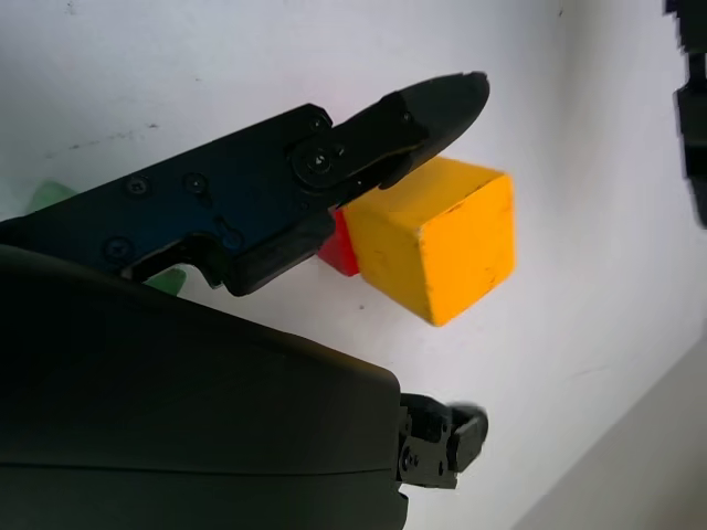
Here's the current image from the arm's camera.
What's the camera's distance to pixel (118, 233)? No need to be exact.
It's 7 cm away.

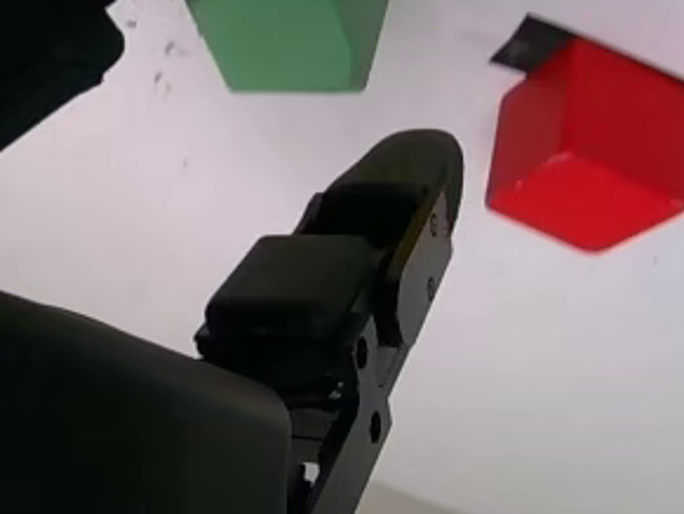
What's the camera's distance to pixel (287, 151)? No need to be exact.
It's 42 cm away.

